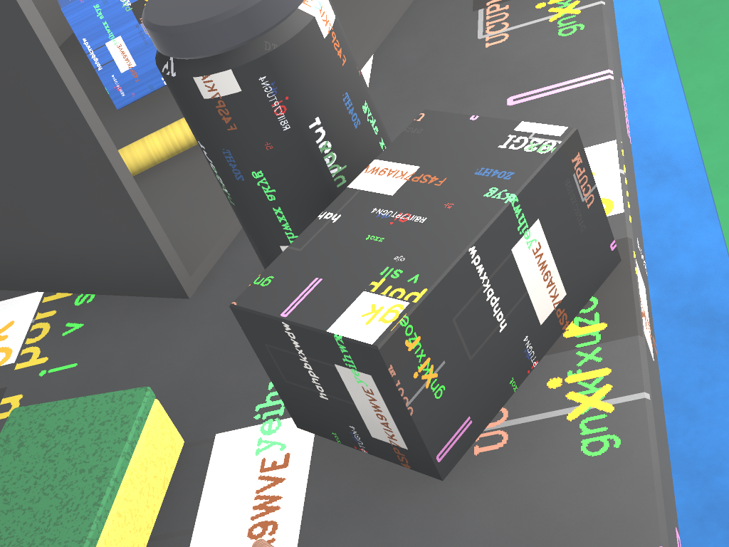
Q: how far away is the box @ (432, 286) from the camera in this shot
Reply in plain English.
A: About 46.8 cm from the camera.
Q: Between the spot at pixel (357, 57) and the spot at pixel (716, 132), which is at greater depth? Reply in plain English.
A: My answer is the spot at pixel (716, 132).
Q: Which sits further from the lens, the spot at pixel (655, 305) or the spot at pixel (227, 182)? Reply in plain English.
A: The more distant is the spot at pixel (655, 305).
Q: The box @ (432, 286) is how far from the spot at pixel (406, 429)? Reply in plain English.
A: Somewhere around 5.2 cm.
